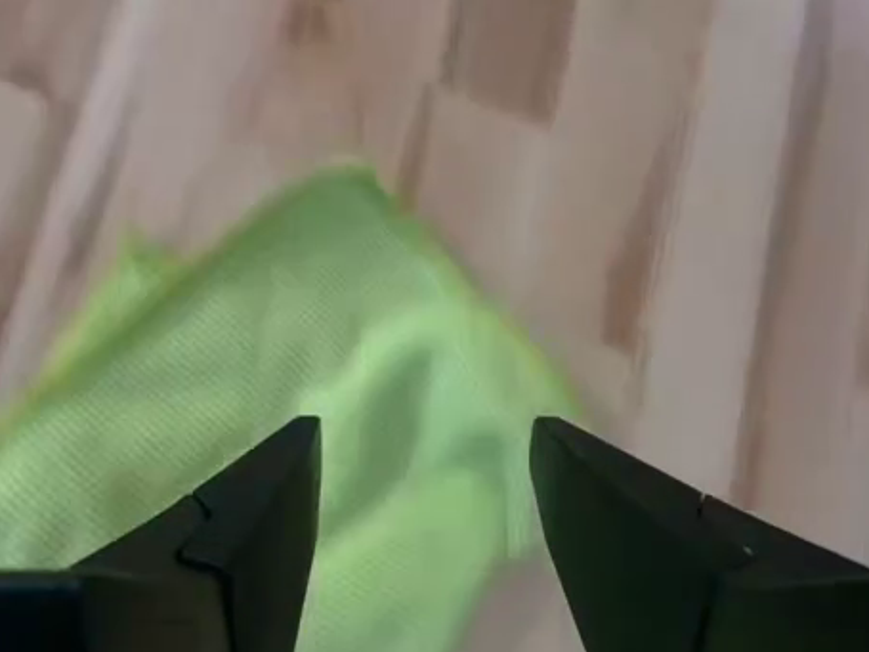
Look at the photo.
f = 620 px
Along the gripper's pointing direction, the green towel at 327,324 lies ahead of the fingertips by 6.9cm.
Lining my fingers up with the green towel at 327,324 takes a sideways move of 2.5cm to the left.
